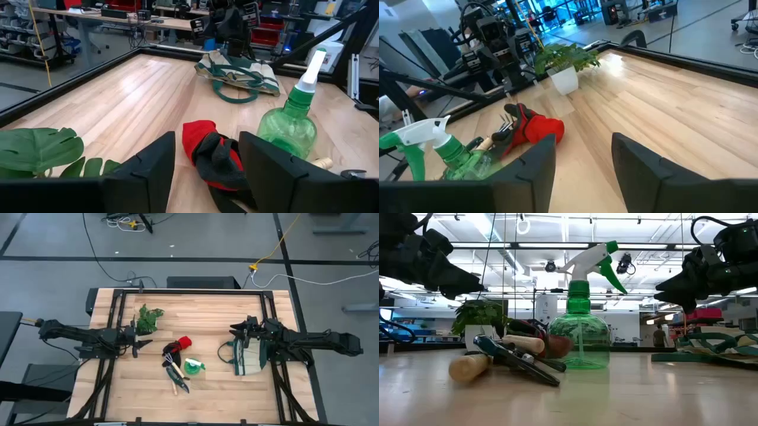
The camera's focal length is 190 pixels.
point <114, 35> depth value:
15 feet
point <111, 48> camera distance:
12 feet
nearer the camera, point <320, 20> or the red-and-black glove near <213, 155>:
The red-and-black glove near <213, 155>
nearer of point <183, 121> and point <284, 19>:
Point <183, 121>
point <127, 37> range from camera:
15 feet
